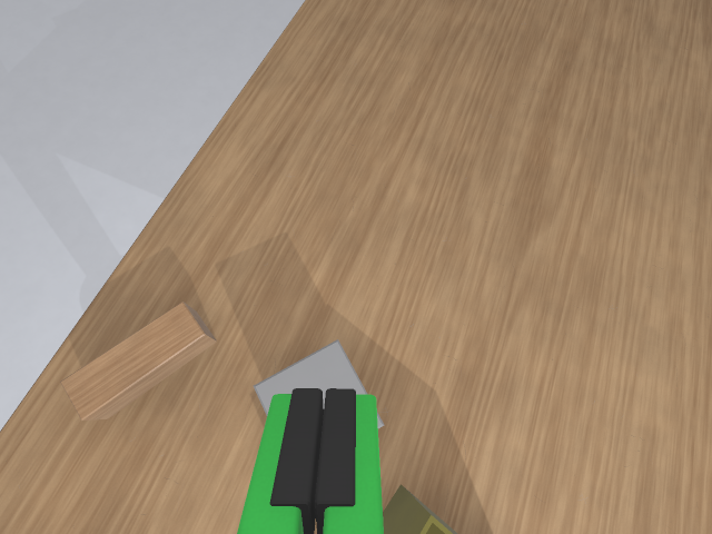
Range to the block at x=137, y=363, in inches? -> ~10 in.
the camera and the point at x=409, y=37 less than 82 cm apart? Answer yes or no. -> Yes.
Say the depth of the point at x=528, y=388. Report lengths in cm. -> ~31 cm.
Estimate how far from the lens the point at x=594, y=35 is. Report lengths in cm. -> ~47 cm.
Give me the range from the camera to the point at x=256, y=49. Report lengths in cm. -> ~155 cm.
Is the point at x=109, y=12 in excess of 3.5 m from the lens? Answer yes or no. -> No.
